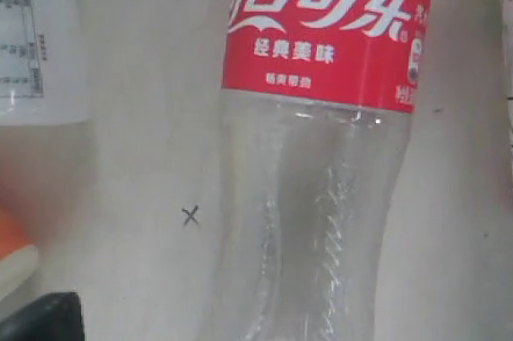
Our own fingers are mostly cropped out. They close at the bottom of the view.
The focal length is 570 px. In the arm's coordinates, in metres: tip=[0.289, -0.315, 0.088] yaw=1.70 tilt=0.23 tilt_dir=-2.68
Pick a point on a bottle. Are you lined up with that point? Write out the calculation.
Bottle: pixel (329, 9)
Spot straight below the gripper: (324, 229)
Gap right in the picture ≈ 0.002 m
Gap up in the picture ≈ 0.073 m
Picture right, in the arm's axes = (cos(yaw), sin(yaw)) = (cos(1.70), sin(1.70)) = (-0.129, 0.992)
Picture up, in the arm's axes = (-sin(yaw), cos(yaw)) = (-0.992, -0.129)
Move = gap right * picture right + gap up * picture up = 0.002 * (-0.129, 0.992) + 0.073 * (-0.992, -0.129) = (-0.073, -0.007) m
Target = tip + move = (0.289, -0.315) + (-0.073, -0.007) = (0.216, -0.322) m
Length of the move = sqrt((-0.073)^2 + (-0.007)^2) = 0.073 m
Lined up (within 0.02 m)? 0.073 >= 0.02, so no
